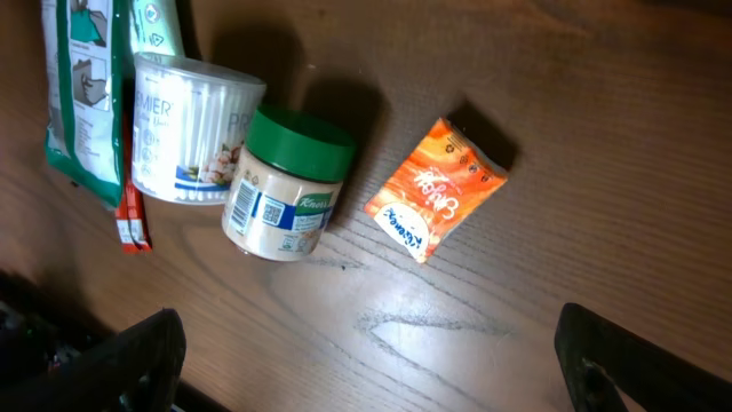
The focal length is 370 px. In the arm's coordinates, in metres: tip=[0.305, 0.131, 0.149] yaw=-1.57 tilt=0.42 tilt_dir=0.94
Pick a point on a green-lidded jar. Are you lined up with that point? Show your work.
Green-lidded jar: pixel (295, 156)
Going straight down, the gripper lands at: (440, 228)
Gap right in the image ~ -0.076 m
Gap up in the image ~ 0.040 m
Image right, in the arm's axes = (cos(yaw), sin(yaw)) = (cos(-1.57), sin(-1.57)) = (0.001, -1.000)
Image up, in the arm's axes = (-sin(yaw), cos(yaw)) = (1.000, 0.001)
Move = gap right * image right + gap up * image up = -0.076 * (0.001, -1.000) + 0.040 * (1.000, 0.001) = (0.040, 0.076) m
Goal = tip + move = (0.305, 0.131) + (0.040, 0.076) = (0.345, 0.207) m
Length of the move = sqrt(0.040**2 + 0.076**2) = 0.086 m
Lined up (within 0.02 m)? 0.086 >= 0.02, so no
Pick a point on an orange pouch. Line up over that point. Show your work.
Orange pouch: pixel (446, 177)
Going straight down, the gripper lands at: (440, 228)
Gap right in the image ~ 0.002 m
Gap up in the image ~ 0.029 m
Image right, in the arm's axes = (cos(yaw), sin(yaw)) = (cos(-1.57), sin(-1.57)) = (0.001, -1.000)
Image up, in the arm's axes = (-sin(yaw), cos(yaw)) = (1.000, 0.001)
Move = gap right * image right + gap up * image up = 0.002 * (0.001, -1.000) + 0.029 * (1.000, 0.001) = (0.029, -0.002) m
Goal = tip + move = (0.305, 0.131) + (0.029, -0.002) = (0.334, 0.129) m
Length of the move = sqrt(0.029**2 + (-0.002)**2) = 0.029 m
Already lined up (within 0.02 m)? 0.029 >= 0.02, so no
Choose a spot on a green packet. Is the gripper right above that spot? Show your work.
Green packet: pixel (85, 23)
Going straight down, the gripper lands at: (440, 228)
Gap right in the image ~ -0.271 m
Gap up in the image ~ 0.135 m
Image right, in the arm's axes = (cos(yaw), sin(yaw)) = (cos(-1.57), sin(-1.57)) = (0.001, -1.000)
Image up, in the arm's axes = (-sin(yaw), cos(yaw)) = (1.000, 0.001)
Move = gap right * image right + gap up * image up = -0.271 * (0.001, -1.000) + 0.135 * (1.000, 0.001) = (0.135, 0.271) m
Goal = tip + move = (0.305, 0.131) + (0.135, 0.271) = (0.440, 0.402) m
Length of the move = sqrt(0.135**2 + 0.271**2) = 0.303 m
Lined up (within 0.02 m)? 0.303 >= 0.02, so no
